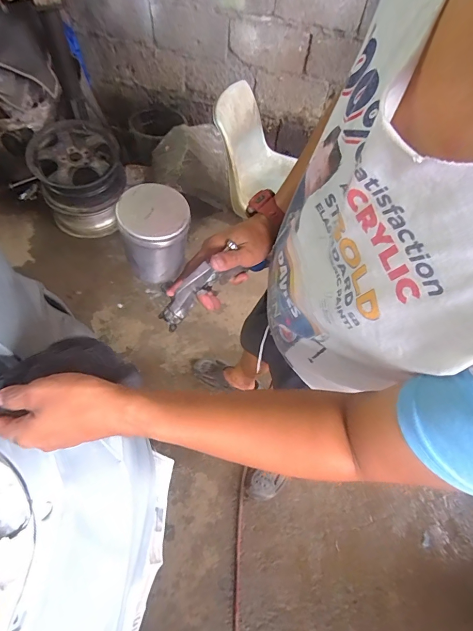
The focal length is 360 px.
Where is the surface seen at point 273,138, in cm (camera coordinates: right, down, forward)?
(22.4, -107.1, 215.2)

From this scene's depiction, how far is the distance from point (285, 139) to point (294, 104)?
203 millimetres

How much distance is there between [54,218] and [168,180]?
0.631 m

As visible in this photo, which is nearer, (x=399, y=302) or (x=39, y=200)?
(x=399, y=302)

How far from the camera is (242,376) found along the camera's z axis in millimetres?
1347

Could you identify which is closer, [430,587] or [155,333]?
[430,587]

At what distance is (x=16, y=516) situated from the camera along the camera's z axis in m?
0.514

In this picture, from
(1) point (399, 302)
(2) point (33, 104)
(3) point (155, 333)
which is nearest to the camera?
(1) point (399, 302)

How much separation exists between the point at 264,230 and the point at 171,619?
47.60 inches

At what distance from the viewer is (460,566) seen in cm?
117.7

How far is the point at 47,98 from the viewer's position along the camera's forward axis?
71.69 inches

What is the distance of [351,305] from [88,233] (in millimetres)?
1813

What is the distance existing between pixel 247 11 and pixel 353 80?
189.7cm

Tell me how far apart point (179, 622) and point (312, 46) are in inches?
96.02

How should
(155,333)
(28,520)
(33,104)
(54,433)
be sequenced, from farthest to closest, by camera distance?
(33,104), (155,333), (28,520), (54,433)

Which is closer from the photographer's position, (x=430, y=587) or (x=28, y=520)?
(x=28, y=520)

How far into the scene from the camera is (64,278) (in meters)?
1.733

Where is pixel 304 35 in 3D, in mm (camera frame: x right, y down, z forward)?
(333, -1375, 1744)

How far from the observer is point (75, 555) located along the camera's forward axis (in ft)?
1.921

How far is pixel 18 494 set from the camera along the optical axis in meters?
0.509

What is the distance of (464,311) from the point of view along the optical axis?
0.687 ft

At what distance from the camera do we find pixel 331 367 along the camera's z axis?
0.437 meters

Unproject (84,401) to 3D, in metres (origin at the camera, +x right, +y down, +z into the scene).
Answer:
(-0.139, 0.079, 0.326)
